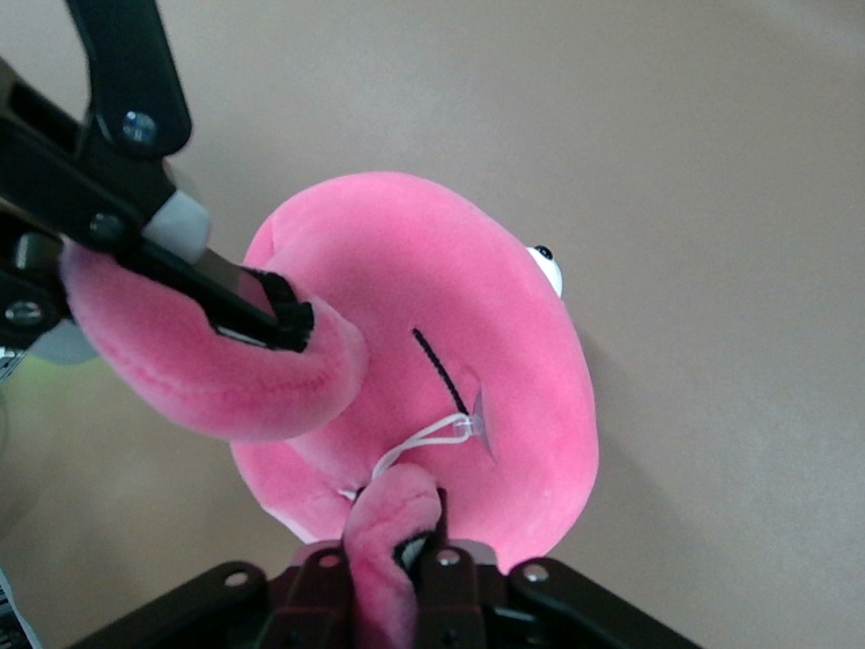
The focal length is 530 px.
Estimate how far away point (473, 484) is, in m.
0.159
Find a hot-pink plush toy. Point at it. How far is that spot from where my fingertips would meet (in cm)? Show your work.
Where the fingertips would meet: at (401, 517), depth ≈ 16.4 cm
Hot-pink plush toy: at (439, 375), depth ≈ 16.2 cm
Ahead = object depth - fingertip depth = 16.2 - 16.4 = -0.2 cm
Right of the fingertips ≈ 1.2 cm
Down from the fingertips ≈ -4.5 cm
Straight-line distance = √(ahead² + right² + down²) = √((-0.2)² + 1.2² + (-4.5)²) = 4.7 cm
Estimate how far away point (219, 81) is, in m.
0.641
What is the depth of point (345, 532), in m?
0.127
